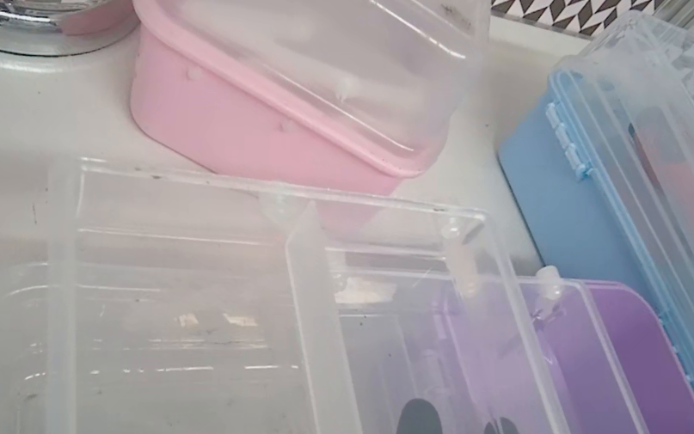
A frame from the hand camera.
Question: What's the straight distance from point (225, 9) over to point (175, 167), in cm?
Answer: 9.3 centimetres

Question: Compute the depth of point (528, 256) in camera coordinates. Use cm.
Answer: 42.4 centimetres.

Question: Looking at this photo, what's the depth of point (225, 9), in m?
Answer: 0.252 metres.

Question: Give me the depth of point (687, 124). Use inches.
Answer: It's about 14.1 inches away.

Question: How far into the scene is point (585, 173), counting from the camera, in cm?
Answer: Its depth is about 39.0 centimetres.

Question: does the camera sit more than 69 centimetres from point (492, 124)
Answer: No.

